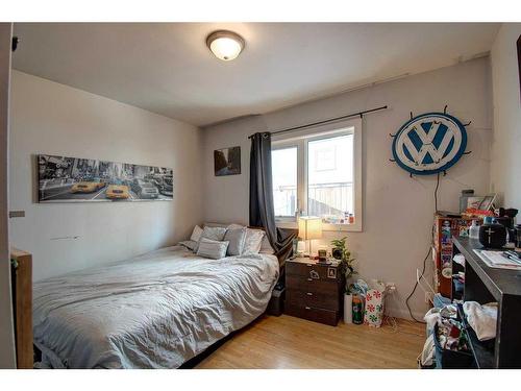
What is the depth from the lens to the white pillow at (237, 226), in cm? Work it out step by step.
Opposite edges: (226, 227), (246, 226)
Actual span across the view ≈ 27.6 cm
Apparent span = √((246 - 226)² + (227 - 226)²) = 20 px
Focal length ≈ 240 px
Distance = focal length · actual span / apparent span = 240 · 27.6 / 20 = 331.2 cm
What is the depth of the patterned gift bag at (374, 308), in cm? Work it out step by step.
Opposite edges: (375, 289), (373, 327)
Actual span across the view ≈ 36.2 cm
Apparent span = √((375 - 373)² + (327 - 289)²) = 38 px
Distance = focal length · actual span / apparent span = 240 · 36.2 / 38 = 228.6 cm
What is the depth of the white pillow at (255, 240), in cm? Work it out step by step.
Opposite edges: (256, 228), (250, 254)
Actual span across the view ≈ 32.8 cm
Apparent span = √((256 - 250)² + (254 - 228)²) = 27 px
Distance = focal length · actual span / apparent span = 240 · 32.8 / 27 = 291.6 cm
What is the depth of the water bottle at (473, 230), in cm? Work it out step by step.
Opposite edges: (474, 219), (473, 238)
Actual span across the view ≈ 11.1 cm
Apparent span = √((474 - 473)² + (238 - 219)²) = 19 px
Distance = focal length · actual span / apparent span = 240 · 11.1 / 19 = 140.2 cm
